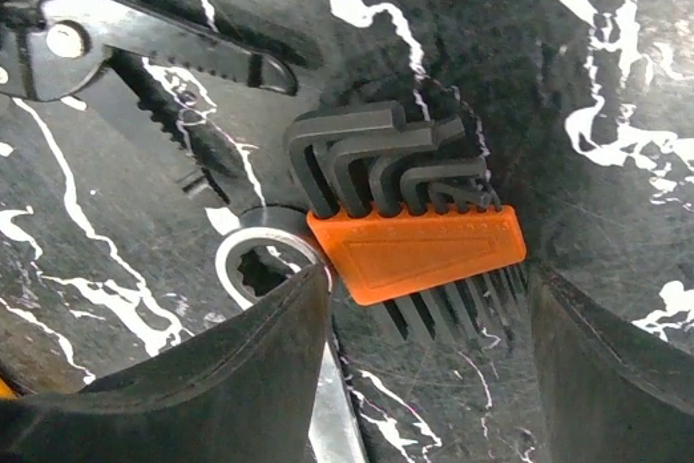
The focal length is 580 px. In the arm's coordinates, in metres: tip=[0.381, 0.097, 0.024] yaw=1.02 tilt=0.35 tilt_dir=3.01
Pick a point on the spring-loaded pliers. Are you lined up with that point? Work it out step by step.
Spring-loaded pliers: pixel (36, 28)
Spot straight below the gripper: (404, 269)
Offset right in the image ≈ -0.080 m
Offset up in the image ≈ 0.059 m
Image right, in the arm's axes = (cos(yaw), sin(yaw)) = (cos(1.02), sin(1.02)) = (0.523, 0.852)
Image up, in the arm's axes = (-sin(yaw), cos(yaw)) = (-0.852, 0.523)
Move = offset right · image right + offset up · image up = -0.080 · (0.523, 0.852) + 0.059 · (-0.852, 0.523) = (-0.092, -0.037) m
New position = tip + move = (0.381, 0.097) + (-0.092, -0.037) = (0.289, 0.060) m
Distance to move = √((-0.092)² + (-0.037)²) = 0.099 m
Lined up (within 0.02 m)? 0.099 ≥ 0.02, so no
